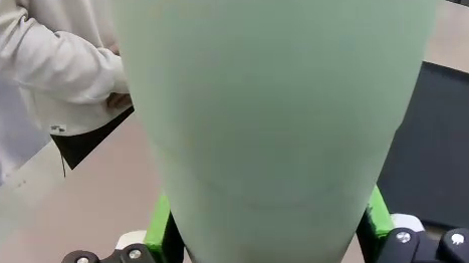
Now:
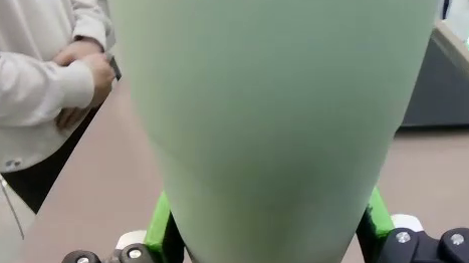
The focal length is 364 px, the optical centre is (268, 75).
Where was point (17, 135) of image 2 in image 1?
[68, 105]
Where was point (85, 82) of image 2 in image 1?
hidden
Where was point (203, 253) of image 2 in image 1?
on the gripper
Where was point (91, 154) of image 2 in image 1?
[117, 149]
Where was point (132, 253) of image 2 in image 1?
on the gripper
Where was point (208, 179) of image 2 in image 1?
on the gripper
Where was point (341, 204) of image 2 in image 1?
on the gripper
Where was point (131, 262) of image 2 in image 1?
on the gripper
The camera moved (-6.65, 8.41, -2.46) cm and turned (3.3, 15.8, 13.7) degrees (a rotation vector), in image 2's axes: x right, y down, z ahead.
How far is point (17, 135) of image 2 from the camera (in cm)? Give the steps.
In image 1: (68, 105)
Lens distortion: too large to triangulate
Depth ≈ 46.0 cm
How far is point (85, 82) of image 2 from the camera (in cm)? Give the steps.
In image 1: hidden, so can't triangulate
Depth ≈ 49.9 cm
